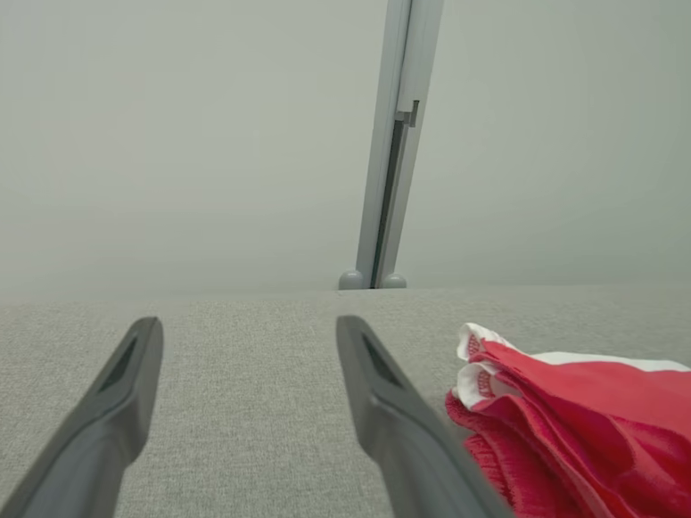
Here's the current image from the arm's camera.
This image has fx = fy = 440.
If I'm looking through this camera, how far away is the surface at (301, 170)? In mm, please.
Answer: 663 millimetres
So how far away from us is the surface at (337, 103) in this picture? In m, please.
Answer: 0.64 metres
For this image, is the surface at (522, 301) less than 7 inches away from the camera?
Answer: no
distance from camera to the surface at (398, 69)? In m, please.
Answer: 0.64 metres
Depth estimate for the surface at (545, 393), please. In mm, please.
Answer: 209 millimetres
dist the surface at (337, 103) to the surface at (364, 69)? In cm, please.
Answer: 5 centimetres
